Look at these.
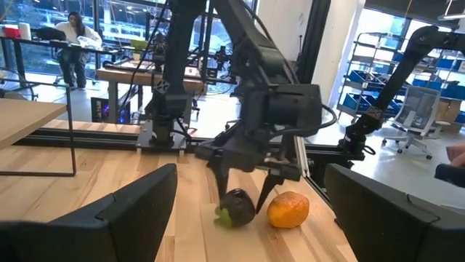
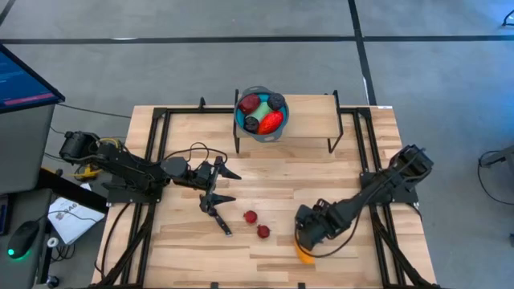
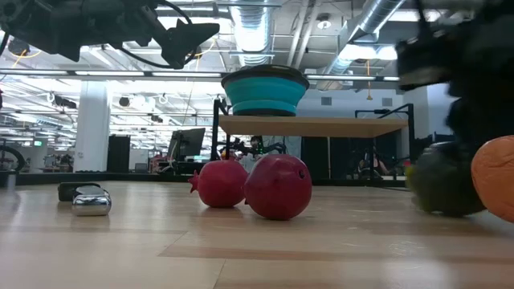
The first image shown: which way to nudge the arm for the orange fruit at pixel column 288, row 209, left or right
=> Horizontally, the orange fruit at pixel column 288, row 209 is offset from the gripper to the right.
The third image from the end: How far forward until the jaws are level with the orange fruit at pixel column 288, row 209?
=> Projected onto the approach axis, the distance from the fingertips to the orange fruit at pixel column 288, row 209 comes to 23.4 cm.
